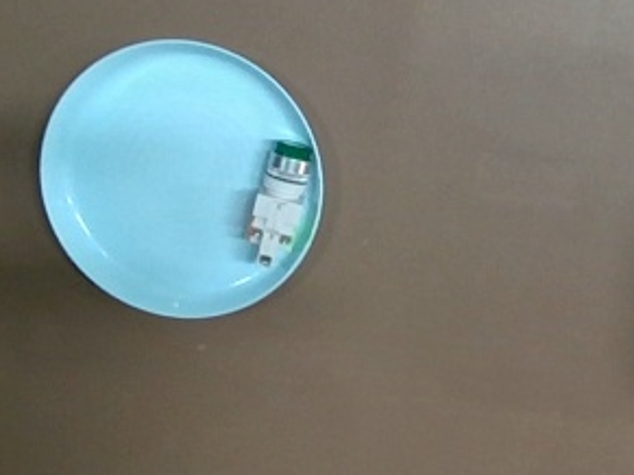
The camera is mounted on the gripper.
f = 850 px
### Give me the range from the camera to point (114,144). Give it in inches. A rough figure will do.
23

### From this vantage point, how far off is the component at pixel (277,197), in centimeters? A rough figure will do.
55

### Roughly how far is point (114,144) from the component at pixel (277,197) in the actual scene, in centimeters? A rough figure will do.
12

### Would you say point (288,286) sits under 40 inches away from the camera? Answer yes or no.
yes

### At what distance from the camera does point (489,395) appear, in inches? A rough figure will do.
24

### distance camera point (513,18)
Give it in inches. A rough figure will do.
21

